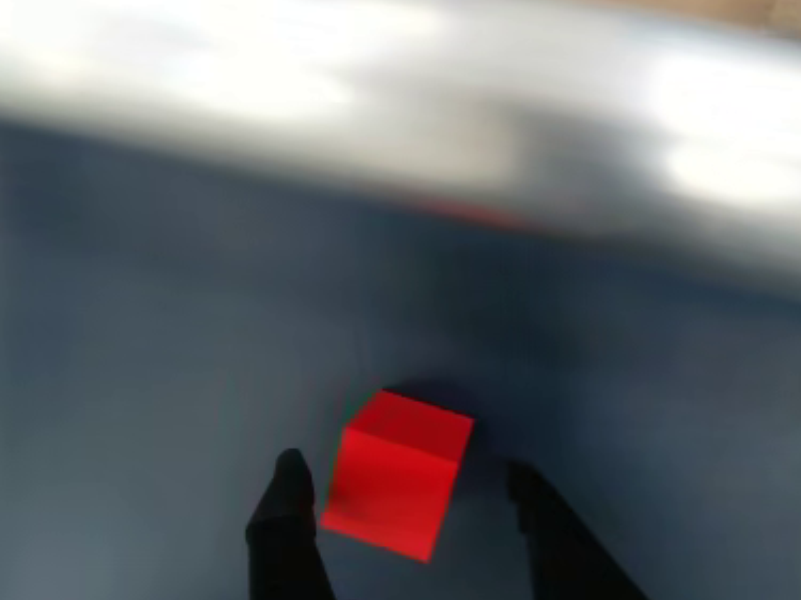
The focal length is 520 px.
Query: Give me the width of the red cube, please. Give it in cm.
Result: about 2.9 centimetres
